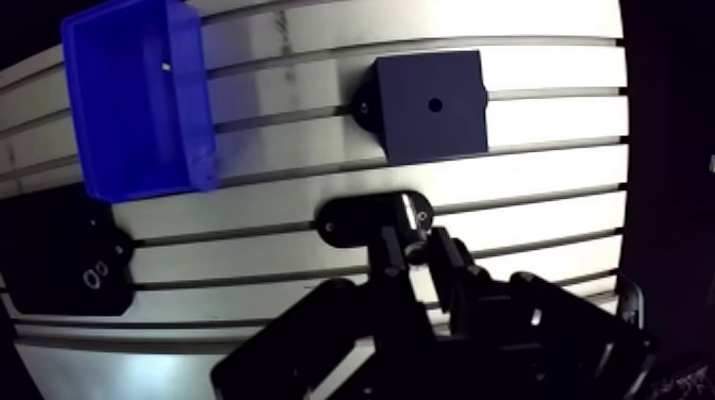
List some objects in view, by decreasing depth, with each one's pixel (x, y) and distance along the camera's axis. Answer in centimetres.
- black mounting bracket: [354, 221]; 36.2 cm
- blue plastic bin: [135, 69]; 33.2 cm
- black box with hole: [433, 105]; 27.9 cm

